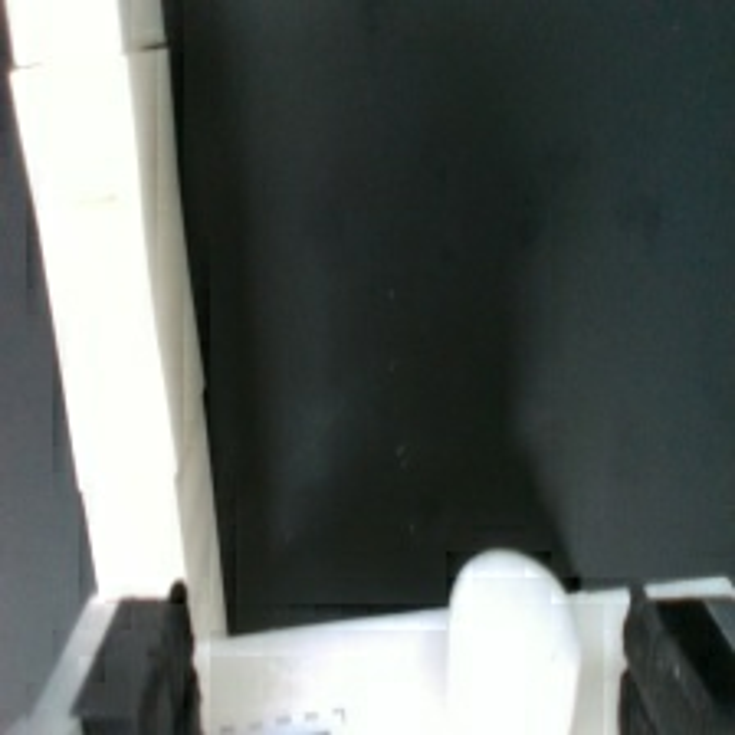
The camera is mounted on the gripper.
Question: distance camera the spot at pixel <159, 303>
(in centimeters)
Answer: about 11.4 centimeters

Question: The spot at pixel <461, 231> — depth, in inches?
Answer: about 5.7 inches

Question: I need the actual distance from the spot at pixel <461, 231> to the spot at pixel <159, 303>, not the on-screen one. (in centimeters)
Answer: about 7.9 centimeters

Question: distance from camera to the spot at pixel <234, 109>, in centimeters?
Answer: about 13.2 centimeters

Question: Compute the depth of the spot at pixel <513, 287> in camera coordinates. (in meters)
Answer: about 0.149 meters

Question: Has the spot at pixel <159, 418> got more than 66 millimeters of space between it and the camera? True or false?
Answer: true

